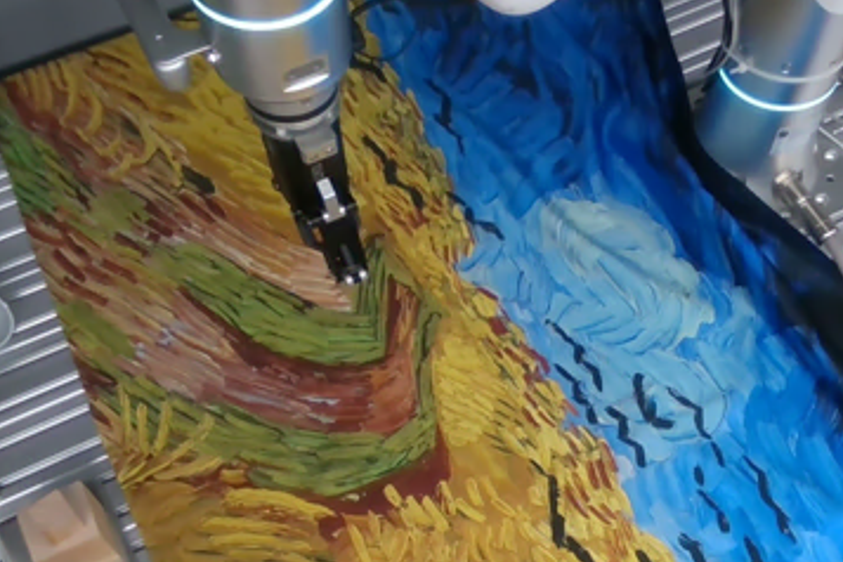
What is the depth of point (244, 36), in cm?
69.9
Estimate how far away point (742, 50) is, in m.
1.046
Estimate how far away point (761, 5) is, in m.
0.995
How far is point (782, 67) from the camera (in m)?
1.031
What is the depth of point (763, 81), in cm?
105.4
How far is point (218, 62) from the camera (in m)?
0.730
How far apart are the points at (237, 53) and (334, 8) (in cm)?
7.0
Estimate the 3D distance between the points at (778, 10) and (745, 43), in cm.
5.9
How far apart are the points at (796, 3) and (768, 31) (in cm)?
4.5
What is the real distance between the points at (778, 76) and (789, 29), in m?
0.059
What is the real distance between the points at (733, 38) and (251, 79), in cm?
52.7
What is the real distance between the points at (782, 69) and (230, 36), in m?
0.559
